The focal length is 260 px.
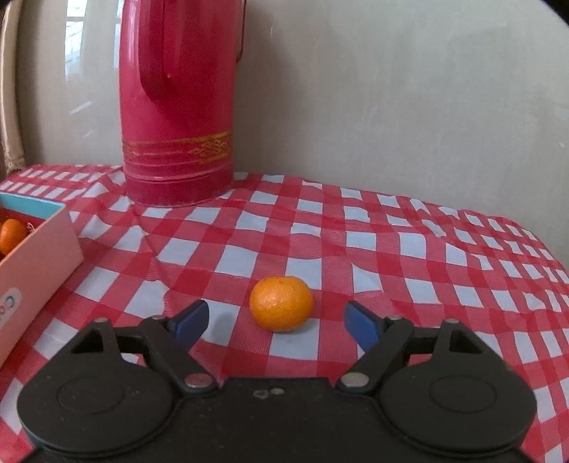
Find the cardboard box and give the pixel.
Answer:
(39, 256)

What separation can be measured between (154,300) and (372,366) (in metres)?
0.16

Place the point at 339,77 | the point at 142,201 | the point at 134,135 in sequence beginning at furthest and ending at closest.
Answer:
1. the point at 339,77
2. the point at 142,201
3. the point at 134,135

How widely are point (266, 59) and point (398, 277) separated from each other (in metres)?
0.33

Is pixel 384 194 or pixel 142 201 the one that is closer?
pixel 142 201

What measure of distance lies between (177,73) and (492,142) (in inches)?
18.18

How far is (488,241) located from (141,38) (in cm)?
47.9

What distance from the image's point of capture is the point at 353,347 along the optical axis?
0.520ft

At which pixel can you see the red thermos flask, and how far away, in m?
(178, 107), 0.229 m

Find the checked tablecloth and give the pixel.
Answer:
(391, 249)

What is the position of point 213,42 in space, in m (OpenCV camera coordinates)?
(-0.066, -0.203, 0.209)

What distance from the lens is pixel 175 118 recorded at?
0.23m

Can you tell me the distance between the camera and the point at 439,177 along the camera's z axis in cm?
36.2

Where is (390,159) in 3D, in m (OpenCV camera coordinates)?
(0.170, -0.124, 0.363)

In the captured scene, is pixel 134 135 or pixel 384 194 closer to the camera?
pixel 134 135

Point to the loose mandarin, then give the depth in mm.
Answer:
[281, 303], 149 mm

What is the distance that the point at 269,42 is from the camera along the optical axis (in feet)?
0.97

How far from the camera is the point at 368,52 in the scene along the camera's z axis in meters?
0.28

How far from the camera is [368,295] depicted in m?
0.20

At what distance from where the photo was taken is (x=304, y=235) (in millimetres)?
256

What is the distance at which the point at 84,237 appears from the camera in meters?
0.22
